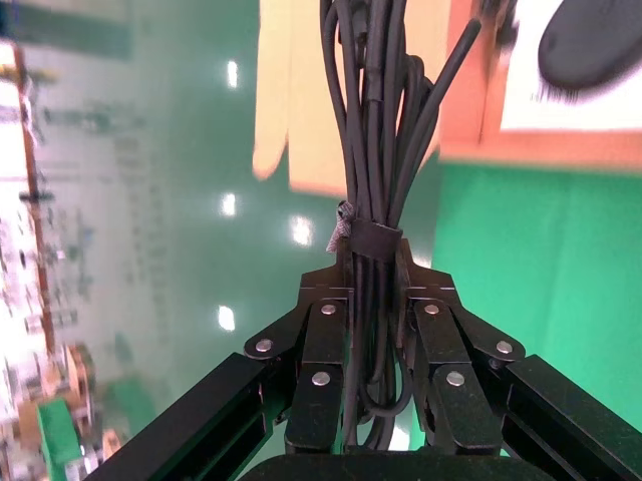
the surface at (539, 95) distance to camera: 11.5 inches
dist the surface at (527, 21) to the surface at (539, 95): 2.0 inches
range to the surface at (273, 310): 23.0 inches
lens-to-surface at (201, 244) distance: 28.6 inches
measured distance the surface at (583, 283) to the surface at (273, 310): 15.3 inches
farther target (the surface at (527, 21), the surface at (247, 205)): the surface at (247, 205)
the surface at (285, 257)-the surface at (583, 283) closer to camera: the surface at (583, 283)
